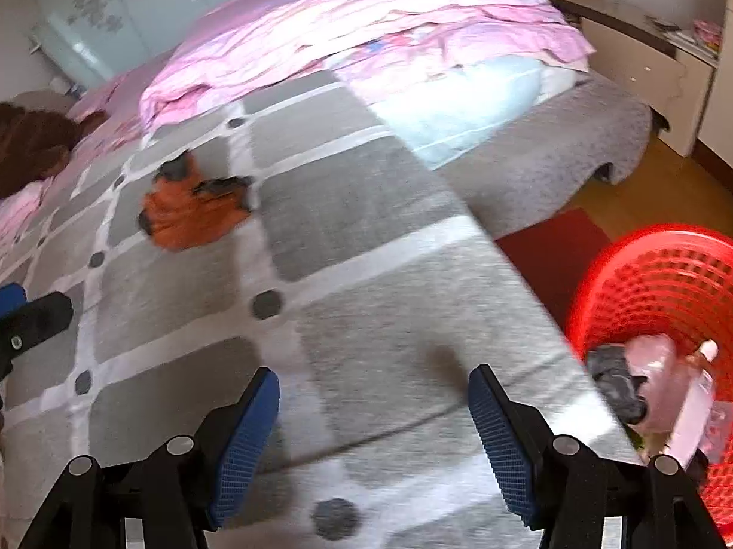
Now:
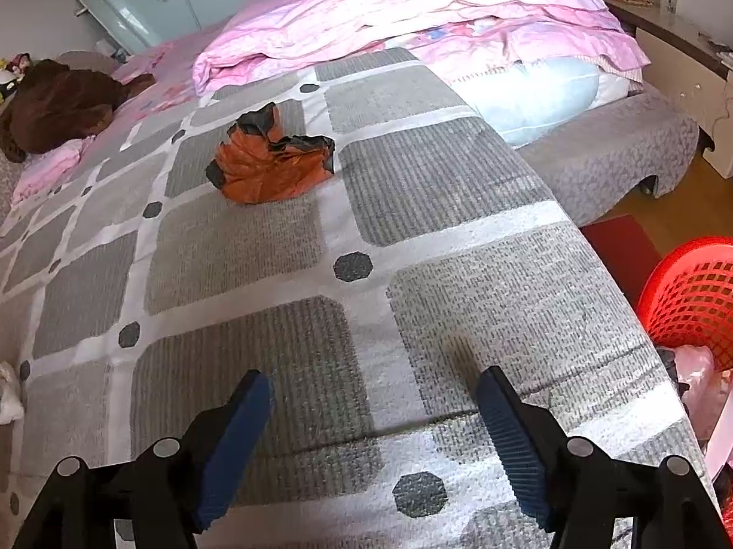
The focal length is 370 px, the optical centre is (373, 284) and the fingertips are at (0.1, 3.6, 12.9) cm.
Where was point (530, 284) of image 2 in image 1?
[436, 305]
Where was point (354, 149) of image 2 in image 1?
[271, 184]
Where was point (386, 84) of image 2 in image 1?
[306, 111]
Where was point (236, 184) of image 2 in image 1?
[163, 232]
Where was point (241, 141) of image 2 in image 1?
[164, 189]
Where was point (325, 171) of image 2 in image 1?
[242, 211]
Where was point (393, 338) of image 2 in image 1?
[302, 372]
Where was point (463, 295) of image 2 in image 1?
[369, 323]
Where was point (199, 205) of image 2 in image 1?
[134, 254]
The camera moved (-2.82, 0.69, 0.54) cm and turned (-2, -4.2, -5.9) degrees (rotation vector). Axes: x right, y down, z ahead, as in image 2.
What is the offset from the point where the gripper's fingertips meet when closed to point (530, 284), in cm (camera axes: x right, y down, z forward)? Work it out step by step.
Same point in image 1: (436, 305)
Lens distortion: too large to triangulate
Depth by eye ≈ 13.9 cm
Right of the camera ≈ 6.3 cm
Down from the camera ≈ 0.0 cm
From the fingertips = (right, down, depth) − fingertips = (6.3, 0.0, 13.9) − (0.1, 3.6, 12.9) = (6.2, -3.6, 1.0) cm
Between the fingers? no
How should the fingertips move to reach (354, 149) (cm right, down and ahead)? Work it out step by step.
Same point in image 1: (271, 184)
Lens distortion: too large to triangulate
Depth by eye ≈ 20.8 cm
Right of the camera ≈ -1.1 cm
Down from the camera ≈ -8.0 cm
From the fingertips = (right, down, depth) − fingertips = (-1.1, -8.0, 20.8) − (0.1, 3.6, 12.9) = (-1.2, -11.6, 7.9) cm
Between the fingers? no
